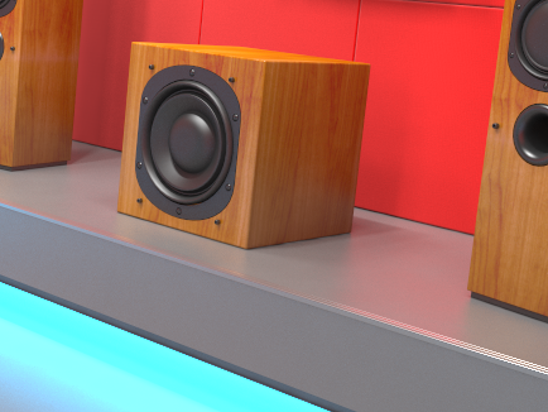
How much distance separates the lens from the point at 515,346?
170 centimetres

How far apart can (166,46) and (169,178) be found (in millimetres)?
267

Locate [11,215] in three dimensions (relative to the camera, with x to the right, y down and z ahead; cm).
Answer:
(-54, 2, 229)

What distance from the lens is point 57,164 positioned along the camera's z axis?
2.85 m

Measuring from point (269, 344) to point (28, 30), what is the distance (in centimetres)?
116

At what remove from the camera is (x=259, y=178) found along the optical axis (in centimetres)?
212

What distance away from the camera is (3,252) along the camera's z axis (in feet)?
7.59

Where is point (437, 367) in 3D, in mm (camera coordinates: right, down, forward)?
(238, 236, 1687)

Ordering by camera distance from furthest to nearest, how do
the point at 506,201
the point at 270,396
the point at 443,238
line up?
the point at 443,238 > the point at 270,396 > the point at 506,201

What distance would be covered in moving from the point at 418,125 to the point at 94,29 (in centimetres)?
112

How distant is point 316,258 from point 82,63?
55.8 inches

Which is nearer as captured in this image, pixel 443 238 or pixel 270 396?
pixel 270 396

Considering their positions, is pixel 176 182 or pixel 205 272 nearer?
pixel 205 272

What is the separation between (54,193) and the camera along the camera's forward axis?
2.47 metres

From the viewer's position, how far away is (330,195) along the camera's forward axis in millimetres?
2313

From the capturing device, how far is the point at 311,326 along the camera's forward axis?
183cm

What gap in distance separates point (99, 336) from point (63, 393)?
1.13 feet

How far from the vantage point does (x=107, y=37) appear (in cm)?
320

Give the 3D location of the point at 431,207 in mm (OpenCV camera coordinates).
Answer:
(355, 3, 2585)

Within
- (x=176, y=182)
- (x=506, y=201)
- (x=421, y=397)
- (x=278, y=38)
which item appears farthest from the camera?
(x=278, y=38)

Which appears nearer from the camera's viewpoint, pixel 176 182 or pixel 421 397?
pixel 421 397

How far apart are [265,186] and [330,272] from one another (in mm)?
223

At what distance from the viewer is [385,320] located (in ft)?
5.74
